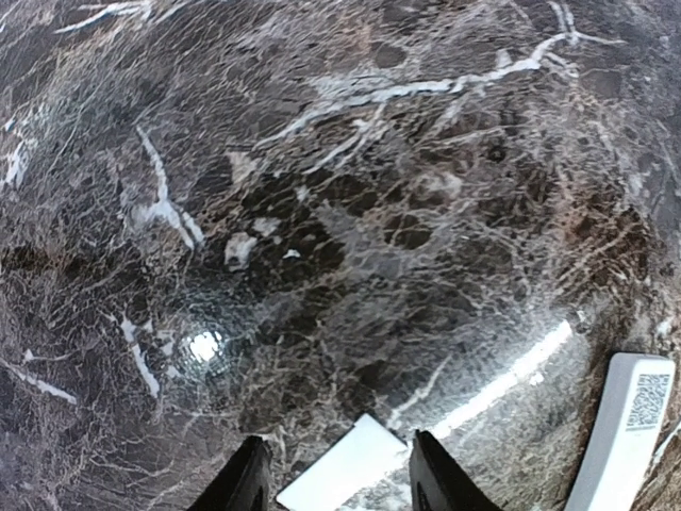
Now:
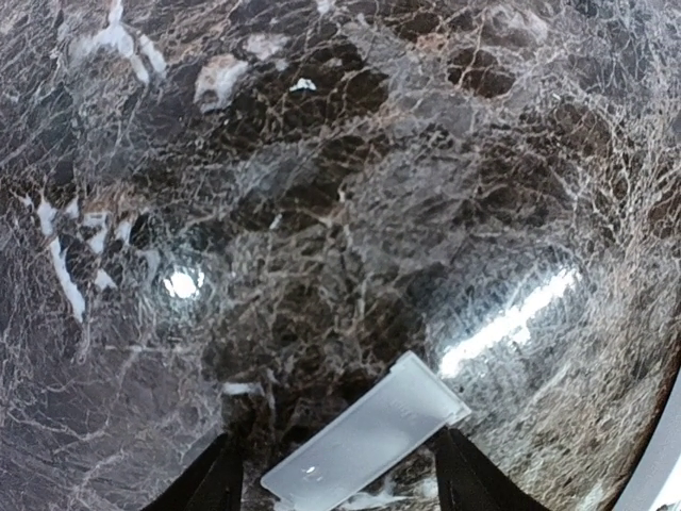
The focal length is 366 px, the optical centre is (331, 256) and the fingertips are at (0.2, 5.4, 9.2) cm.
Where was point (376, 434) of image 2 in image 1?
[350, 465]
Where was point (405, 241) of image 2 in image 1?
[358, 347]
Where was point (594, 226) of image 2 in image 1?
[497, 324]
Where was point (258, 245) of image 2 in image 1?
[270, 353]
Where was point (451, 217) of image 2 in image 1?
[387, 331]
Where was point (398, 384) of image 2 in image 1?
[360, 433]
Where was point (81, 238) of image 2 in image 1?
[155, 346]
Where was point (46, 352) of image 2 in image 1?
[127, 417]
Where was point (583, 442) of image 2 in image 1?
[511, 473]
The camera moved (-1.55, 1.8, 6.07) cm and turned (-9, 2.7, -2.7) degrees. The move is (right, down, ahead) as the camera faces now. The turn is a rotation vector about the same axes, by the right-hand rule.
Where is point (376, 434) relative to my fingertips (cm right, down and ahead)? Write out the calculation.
Match in image 1: (350, 465)
Lens distortion: large, but it has little effect on this depth
Without the rotation = (350, 465) rotated by (9, -2.7, 2.7) degrees = (324, 395)
Shift in x = 324 - 376 = -52 px
Pixels from centre = 324 - 331 = -7 px
Depth = (focal length * move right - pixels from centre * move ahead) / shift = (366 * (-1.55) - (-7) * 6.07) / (-52) = (-567.3 - (-42.49)) / (-52) = -524.81 / (-52) = 10.1 cm
Right of the camera: about 1.4 cm
Down from the camera: about 5.4 cm
From the fingertips = (right, down, depth) - fingertips = (1.4, 5.4, 10.1) - (0.2, 5.4, 9.2) = (1.2, 0.0, 0.9) cm
Between the fingers? maybe
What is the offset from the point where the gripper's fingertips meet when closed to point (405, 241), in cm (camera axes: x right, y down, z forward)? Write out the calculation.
Match in image 1: (358, 347)
Lens distortion: small
Without the rotation = (358, 347) rotated by (9, -2.7, 2.7) degrees = (337, 288)
Shift in x = 337 - 405 = -68 px
Pixels from centre = 337 - 331 = 6 px
Depth = (focal length * move right - pixels from centre * move ahead) / shift = (366 * (-1.55) - 6 * 6.07) / (-68) = (-567.3 - 36.42) / (-68) = -603.72 / (-68) = 8.9 cm
Right of the camera = (x - centre x) * depth / focal length = (405 - 331) * 8.9 / 366 = 1.8 cm
Down from the camera = (y - centre y) * depth / focal length = (241 - 256) * 8.9 / 366 = -0.4 cm
From the fingertips = (right, down, depth) - fingertips = (1.8, -0.4, 8.9) - (0.2, 5.4, 9.2) = (1.6, -5.8, -0.3) cm
Between the fingers? no
